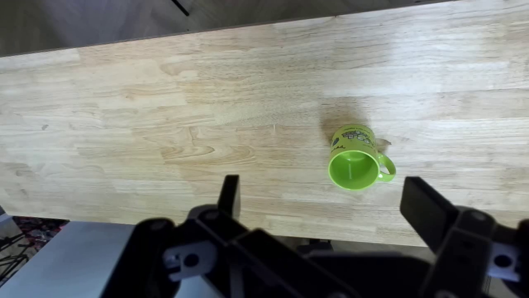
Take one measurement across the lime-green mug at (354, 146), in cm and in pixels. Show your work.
Actual span ≈ 11.9 cm
Edges: (348, 125), (367, 187)
Span in the image = sqrt((367 - 348)^2 + (187 - 125)^2) = 65 px
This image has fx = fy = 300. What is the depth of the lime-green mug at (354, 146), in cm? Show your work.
Distance = focal length * actual span / span in the image = 300 * 11.9 / 65 = 54.9 cm
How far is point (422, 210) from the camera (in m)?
0.140
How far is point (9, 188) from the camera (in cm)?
97.0
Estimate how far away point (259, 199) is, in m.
0.740
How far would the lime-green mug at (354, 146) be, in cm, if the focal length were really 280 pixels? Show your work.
Distance = focal length * actual span / span in the image = 280 * 11.9 / 65 = 51.3 cm
